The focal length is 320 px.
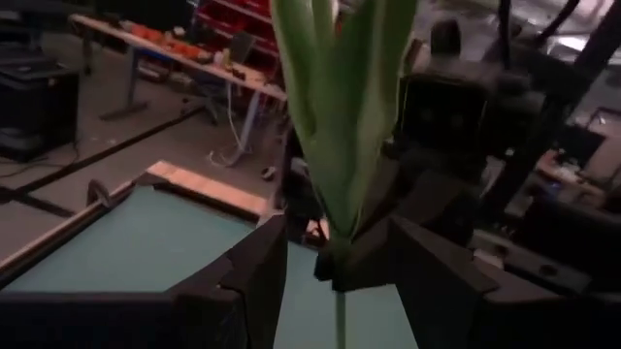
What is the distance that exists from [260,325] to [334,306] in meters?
0.576

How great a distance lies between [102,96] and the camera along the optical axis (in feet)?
10.506

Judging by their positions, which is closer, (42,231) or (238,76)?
(42,231)

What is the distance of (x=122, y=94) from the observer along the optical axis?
3.440m

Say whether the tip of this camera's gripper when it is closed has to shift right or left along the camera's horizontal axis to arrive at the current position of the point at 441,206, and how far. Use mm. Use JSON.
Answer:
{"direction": "right", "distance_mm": 51}

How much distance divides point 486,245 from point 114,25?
341.8 cm

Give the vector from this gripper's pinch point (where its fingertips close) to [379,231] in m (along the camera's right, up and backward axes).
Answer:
(0.019, -0.005, -0.028)

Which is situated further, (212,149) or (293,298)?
(212,149)

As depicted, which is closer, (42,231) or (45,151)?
(42,231)

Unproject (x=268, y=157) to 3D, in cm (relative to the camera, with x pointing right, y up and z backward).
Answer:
(-47.3, 21.2, -337.6)

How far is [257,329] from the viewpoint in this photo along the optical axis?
6.9cm

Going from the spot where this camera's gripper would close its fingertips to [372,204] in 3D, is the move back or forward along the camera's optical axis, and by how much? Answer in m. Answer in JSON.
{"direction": "forward", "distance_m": 0.045}

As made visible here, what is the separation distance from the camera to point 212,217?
716 mm

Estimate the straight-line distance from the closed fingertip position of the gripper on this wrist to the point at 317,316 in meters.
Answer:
0.514

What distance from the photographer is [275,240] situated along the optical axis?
0.271 ft

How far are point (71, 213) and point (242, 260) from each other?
213.1cm

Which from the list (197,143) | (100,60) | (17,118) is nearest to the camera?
(17,118)

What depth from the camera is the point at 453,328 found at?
0.067m

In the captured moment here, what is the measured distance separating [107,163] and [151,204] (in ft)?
6.403

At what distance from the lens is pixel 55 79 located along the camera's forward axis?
6.437 feet

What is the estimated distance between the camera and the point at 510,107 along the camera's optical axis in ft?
0.512

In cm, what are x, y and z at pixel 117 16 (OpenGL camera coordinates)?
(-175.7, 145.0, -280.6)

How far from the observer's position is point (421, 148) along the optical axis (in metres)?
0.186

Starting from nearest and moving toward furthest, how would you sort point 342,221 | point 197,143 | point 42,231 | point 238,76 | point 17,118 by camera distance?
point 342,221 < point 42,231 < point 17,118 < point 238,76 < point 197,143

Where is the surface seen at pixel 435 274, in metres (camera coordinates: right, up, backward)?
(0.029, -0.023, -0.074)

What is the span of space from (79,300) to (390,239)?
8.6 centimetres

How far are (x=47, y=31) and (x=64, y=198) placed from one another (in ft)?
8.325
